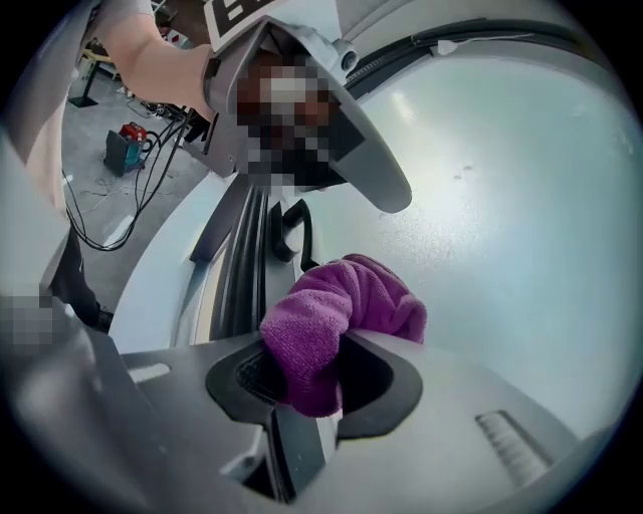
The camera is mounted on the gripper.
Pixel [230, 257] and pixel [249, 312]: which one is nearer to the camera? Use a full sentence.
Between pixel [230, 257] and pixel [249, 312], the one closer to the camera is pixel [249, 312].

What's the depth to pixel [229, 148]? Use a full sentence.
From the viewpoint of this photo, pixel [229, 148] is 8.6 cm away.

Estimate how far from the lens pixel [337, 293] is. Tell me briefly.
Along the camera's viewing axis, pixel [337, 293] is 10.1 cm out.

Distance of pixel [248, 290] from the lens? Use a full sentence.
The distance between the camera and pixel [248, 290] comes out to 12.1 cm.

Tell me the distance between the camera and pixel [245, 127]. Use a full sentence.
From the viewpoint of this photo, pixel [245, 127] is 7.2 cm away.

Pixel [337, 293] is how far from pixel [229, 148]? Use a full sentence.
Measured in 3D, the distance from pixel [229, 148] to pixel [337, 293] is 12.7 cm.

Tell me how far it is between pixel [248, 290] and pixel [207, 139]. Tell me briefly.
The distance separating pixel [248, 290] and pixel [207, 139] is roughly 12.5 cm.

